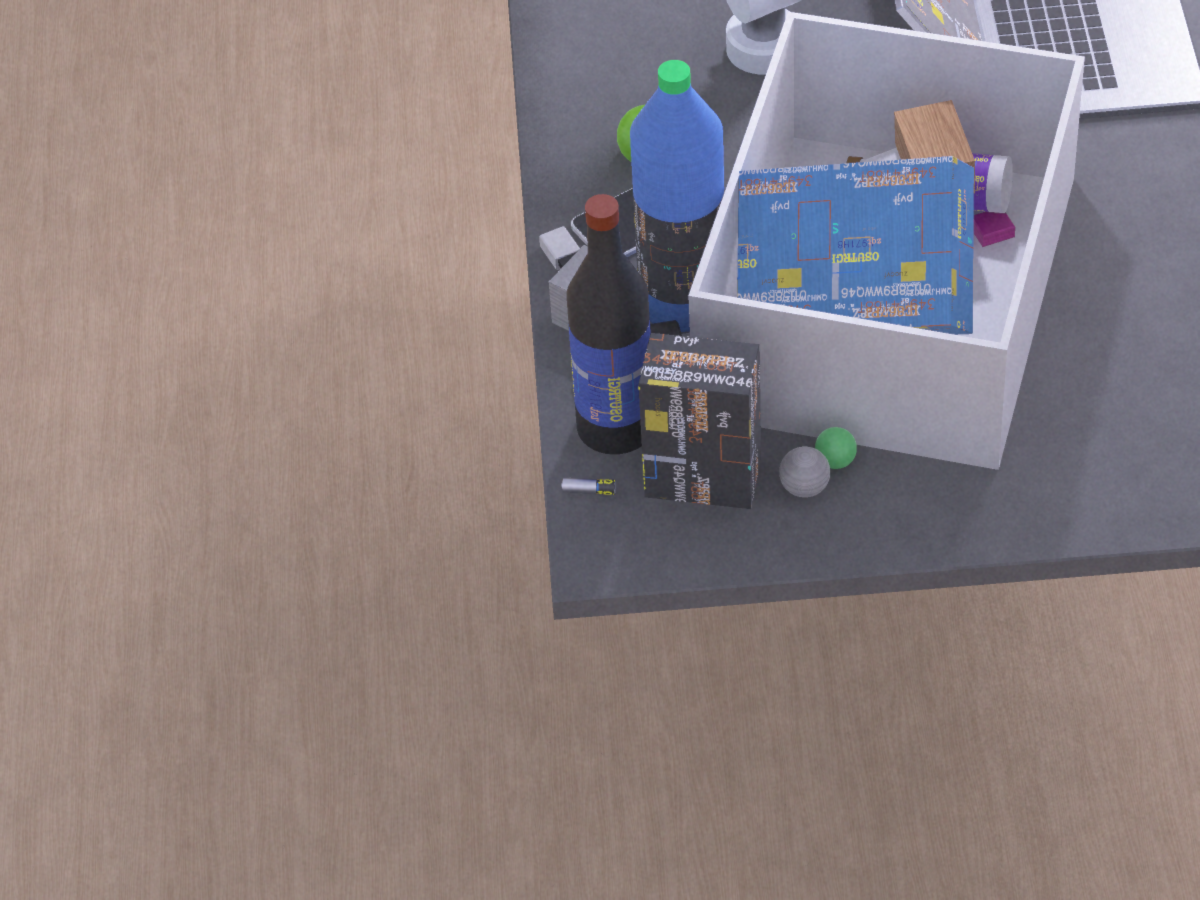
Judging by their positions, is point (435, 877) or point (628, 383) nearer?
point (628, 383)

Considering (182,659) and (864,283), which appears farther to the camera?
(182,659)

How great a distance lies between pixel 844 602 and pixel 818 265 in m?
1.012

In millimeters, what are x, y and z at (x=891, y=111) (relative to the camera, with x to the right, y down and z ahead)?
(298, -346, 3393)

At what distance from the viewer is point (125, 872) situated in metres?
3.879

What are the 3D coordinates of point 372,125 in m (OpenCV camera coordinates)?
(-0.320, -0.456, 4.674)

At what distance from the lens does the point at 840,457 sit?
3143mm

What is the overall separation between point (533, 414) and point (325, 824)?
26.51 inches

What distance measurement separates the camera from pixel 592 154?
3461 millimetres

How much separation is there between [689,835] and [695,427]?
938mm

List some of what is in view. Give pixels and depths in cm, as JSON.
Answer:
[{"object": "ball", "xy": [837, 446], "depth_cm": 314.0}]

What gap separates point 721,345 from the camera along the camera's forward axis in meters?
3.058

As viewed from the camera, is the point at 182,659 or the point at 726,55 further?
the point at 182,659

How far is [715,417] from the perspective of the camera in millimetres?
3049

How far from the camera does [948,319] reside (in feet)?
10.126

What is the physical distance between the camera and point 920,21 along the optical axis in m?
3.350

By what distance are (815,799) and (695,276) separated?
992mm

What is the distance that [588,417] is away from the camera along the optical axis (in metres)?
3.166
